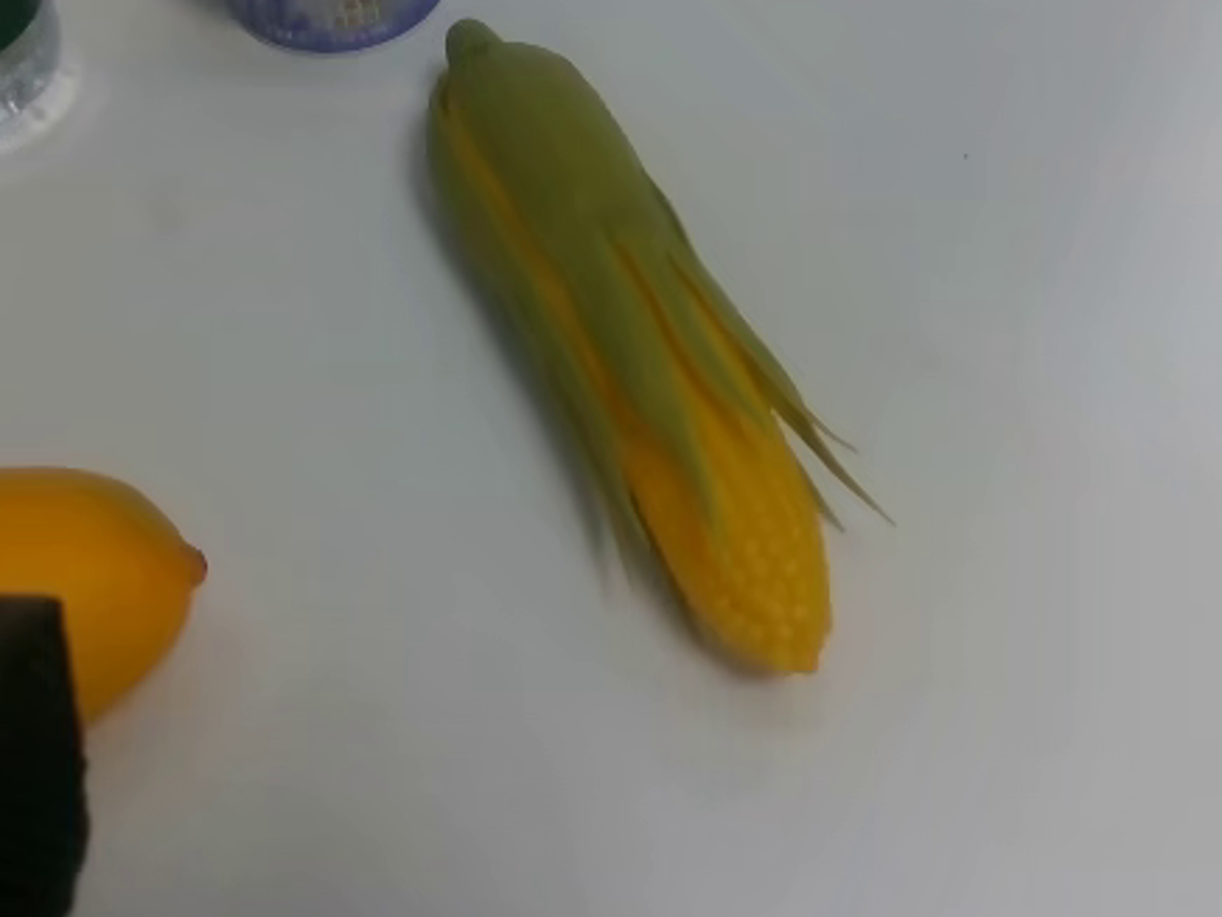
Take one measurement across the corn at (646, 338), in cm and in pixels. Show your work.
Actual span ≈ 4.9 cm
Edges: (556, 403), (718, 287)
Span in the image = √((718 - 556)² + (403 - 287)²) = 199 px
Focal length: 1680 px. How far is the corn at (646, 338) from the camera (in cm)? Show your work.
Distance from the camera = focal length · actual span / span in the image = 1680 · 4.9 / 199 = 41.4 cm
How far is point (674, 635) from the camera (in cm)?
39.4
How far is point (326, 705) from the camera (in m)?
0.384
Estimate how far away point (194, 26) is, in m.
0.521
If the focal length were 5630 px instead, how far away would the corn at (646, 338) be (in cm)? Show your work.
Distance from the camera = focal length · actual span / span in the image = 5630 · 4.9 / 199 = 138.6 cm
